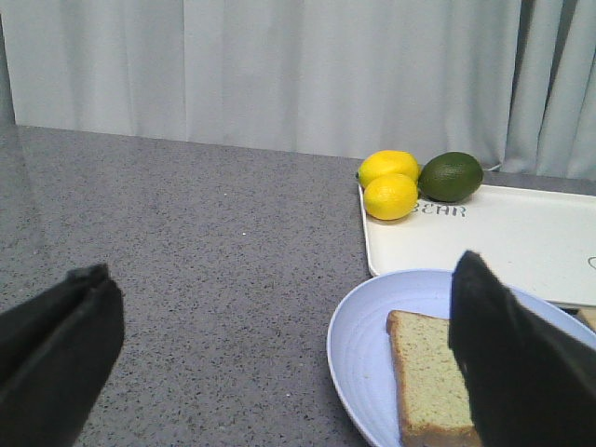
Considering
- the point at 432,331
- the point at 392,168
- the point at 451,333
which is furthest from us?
the point at 392,168

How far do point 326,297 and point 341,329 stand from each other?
0.229 ft

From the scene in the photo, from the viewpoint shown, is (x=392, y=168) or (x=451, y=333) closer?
(x=451, y=333)

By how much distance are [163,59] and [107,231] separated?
0.322 metres

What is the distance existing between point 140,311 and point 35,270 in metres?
0.123

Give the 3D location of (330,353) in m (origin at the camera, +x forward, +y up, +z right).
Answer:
(0.327, -0.107, 0.022)

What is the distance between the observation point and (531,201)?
26.35 inches

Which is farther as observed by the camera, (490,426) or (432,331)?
(432,331)

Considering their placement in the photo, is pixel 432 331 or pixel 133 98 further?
pixel 133 98

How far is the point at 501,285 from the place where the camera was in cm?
8.7

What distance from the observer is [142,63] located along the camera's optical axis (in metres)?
0.714

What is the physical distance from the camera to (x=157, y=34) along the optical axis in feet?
2.271

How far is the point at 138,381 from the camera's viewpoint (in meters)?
0.334

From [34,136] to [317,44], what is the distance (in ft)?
1.556

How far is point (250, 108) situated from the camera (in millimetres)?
741

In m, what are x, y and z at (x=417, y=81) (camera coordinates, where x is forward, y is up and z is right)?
(0.709, 0.188, 0.184)

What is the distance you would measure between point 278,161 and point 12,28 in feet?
1.485

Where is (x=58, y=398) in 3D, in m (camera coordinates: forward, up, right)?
(0.075, -0.032, -0.039)

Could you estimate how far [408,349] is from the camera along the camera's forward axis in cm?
34.9

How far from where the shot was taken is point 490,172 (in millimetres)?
768

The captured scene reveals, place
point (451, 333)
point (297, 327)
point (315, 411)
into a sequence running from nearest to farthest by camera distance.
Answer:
1. point (451, 333)
2. point (315, 411)
3. point (297, 327)

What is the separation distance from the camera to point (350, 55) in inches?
27.45
